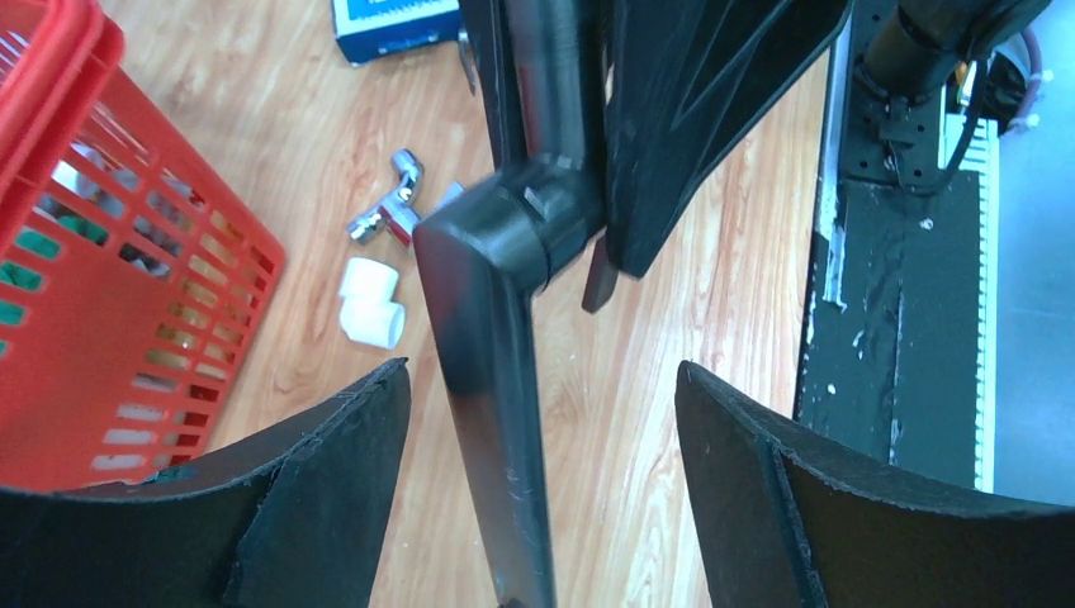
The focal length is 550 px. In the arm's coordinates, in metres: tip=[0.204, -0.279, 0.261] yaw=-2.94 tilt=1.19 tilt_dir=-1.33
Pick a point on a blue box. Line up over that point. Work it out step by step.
Blue box: at (382, 25)
Where the gripper would land: (542, 373)
Gap right in the image: about -0.158 m
Gap up in the image: about 0.330 m
Image right, in the arm's axes = (cos(yaw), sin(yaw)) = (cos(-2.94), sin(-2.94)) = (-0.980, -0.200)
Image up, in the arm's axes = (-sin(yaw), cos(yaw)) = (0.200, -0.980)
Move = gap right * image right + gap up * image up = -0.158 * (-0.980, -0.200) + 0.330 * (0.200, -0.980) = (0.221, -0.292) m
New position = tip + move = (0.204, -0.279) + (0.221, -0.292) = (0.425, -0.571) m
Distance to move = sqrt(0.221^2 + (-0.292)^2) = 0.366 m
Lined up already (within 0.02 m)? 0.366 >= 0.02, so no
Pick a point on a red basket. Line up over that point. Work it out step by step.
Red basket: at (143, 260)
Where the gripper would land: (542, 373)
Gap right in the image: about -0.230 m
Gap up in the image: about 0.084 m
Image right, in the arm's axes = (cos(yaw), sin(yaw)) = (cos(-2.94), sin(-2.94)) = (-0.980, -0.200)
Image up, in the arm's axes = (-sin(yaw), cos(yaw)) = (0.200, -0.980)
Move = gap right * image right + gap up * image up = -0.230 * (-0.980, -0.200) + 0.084 * (0.200, -0.980) = (0.242, -0.036) m
New position = tip + move = (0.204, -0.279) + (0.242, -0.036) = (0.446, -0.315) m
Distance to move = sqrt(0.242^2 + (-0.036)^2) = 0.245 m
Lined up already (within 0.02 m)? 0.245 >= 0.02, so no
